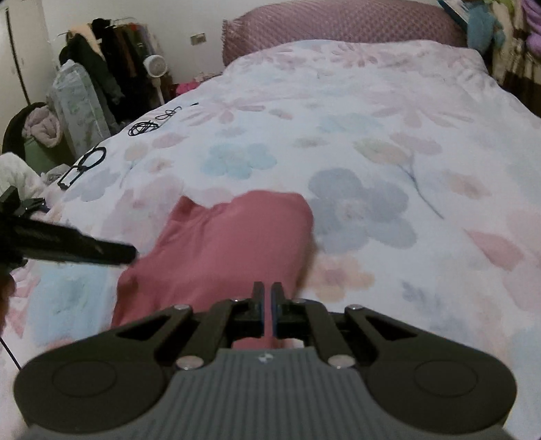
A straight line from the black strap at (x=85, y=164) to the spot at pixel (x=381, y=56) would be 1.51 m long.
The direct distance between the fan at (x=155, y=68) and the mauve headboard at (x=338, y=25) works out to 1.64 m.
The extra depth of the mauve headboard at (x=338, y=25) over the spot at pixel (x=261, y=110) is 0.65 m.
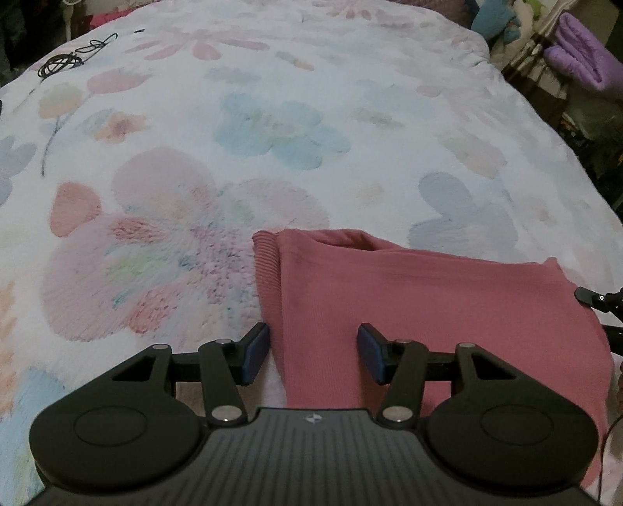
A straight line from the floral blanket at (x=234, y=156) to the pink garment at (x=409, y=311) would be 0.21 m long.
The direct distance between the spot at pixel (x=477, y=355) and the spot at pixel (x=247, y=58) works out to 0.56 m.
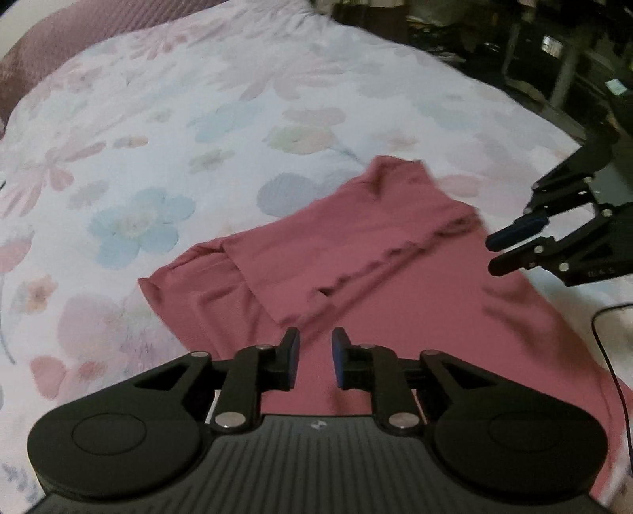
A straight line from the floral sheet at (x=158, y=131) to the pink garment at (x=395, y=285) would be 0.55 m long.
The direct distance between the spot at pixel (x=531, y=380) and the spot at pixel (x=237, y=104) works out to 0.69 m.
